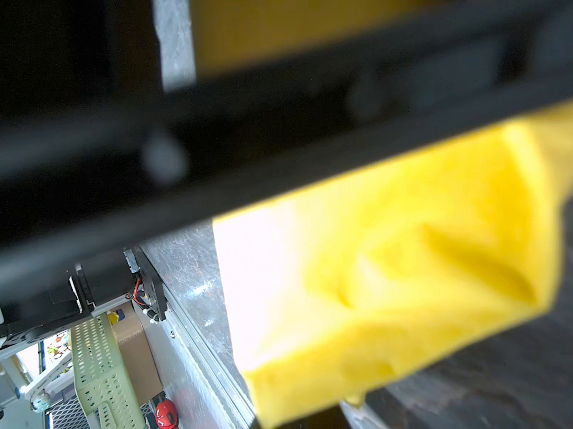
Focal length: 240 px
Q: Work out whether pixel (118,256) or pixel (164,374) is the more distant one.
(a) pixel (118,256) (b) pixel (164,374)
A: (b) pixel (164,374)
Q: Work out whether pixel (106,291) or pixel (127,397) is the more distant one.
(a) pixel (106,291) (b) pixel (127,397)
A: (b) pixel (127,397)
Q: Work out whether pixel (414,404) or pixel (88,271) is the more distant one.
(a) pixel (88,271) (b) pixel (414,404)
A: (a) pixel (88,271)
